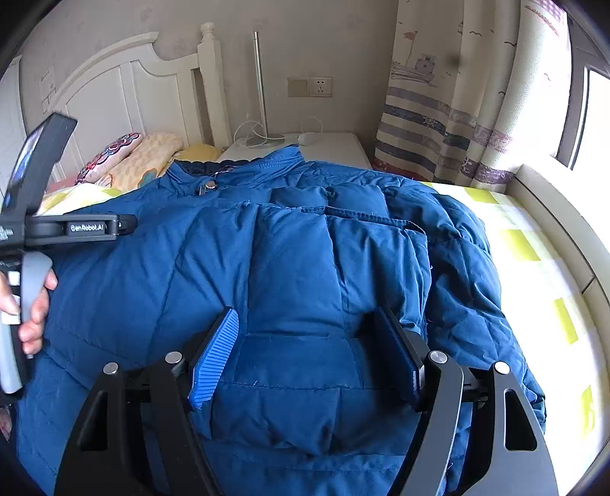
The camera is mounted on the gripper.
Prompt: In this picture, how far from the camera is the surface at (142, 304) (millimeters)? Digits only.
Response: 113

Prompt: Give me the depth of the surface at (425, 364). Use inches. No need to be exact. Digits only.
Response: 3

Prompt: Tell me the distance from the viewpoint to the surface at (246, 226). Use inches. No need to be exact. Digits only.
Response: 6

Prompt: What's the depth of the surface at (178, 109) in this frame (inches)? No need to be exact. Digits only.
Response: 30

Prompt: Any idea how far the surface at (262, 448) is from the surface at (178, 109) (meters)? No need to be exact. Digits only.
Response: 1.11

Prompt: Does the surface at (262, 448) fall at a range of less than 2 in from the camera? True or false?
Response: False.

